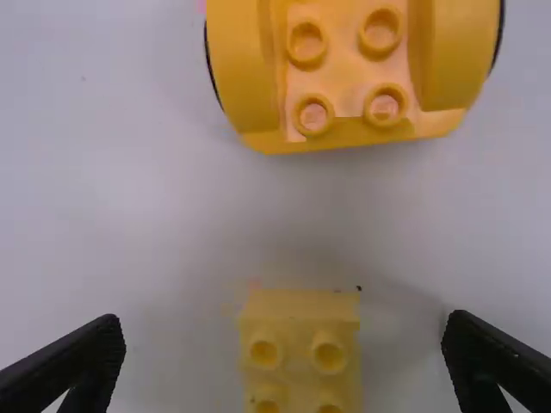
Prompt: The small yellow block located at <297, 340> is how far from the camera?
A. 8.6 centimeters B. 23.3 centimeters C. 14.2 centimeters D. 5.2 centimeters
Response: A

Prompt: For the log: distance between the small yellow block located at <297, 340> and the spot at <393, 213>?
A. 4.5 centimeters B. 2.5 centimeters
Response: A

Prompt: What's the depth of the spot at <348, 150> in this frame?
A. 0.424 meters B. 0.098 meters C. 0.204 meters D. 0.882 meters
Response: B

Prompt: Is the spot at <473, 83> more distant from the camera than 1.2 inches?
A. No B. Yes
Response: B

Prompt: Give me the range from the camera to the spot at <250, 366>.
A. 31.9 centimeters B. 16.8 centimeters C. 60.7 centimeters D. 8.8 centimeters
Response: D

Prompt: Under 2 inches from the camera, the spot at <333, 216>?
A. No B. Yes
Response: A

